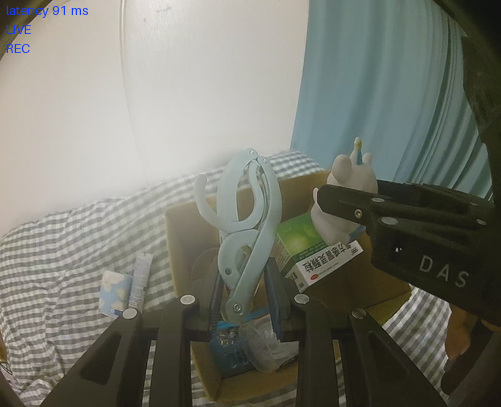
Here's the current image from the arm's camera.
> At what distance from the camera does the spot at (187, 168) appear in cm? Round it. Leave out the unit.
35
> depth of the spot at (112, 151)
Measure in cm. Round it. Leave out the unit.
25
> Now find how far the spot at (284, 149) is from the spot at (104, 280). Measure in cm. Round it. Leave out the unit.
46
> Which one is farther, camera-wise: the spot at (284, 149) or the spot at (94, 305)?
spot at (284, 149)
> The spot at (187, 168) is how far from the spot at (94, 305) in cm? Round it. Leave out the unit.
32
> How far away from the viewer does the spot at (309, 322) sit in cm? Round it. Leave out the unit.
6
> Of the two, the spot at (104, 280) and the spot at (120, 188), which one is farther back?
spot at (120, 188)
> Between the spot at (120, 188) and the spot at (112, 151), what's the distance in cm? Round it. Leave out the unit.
8
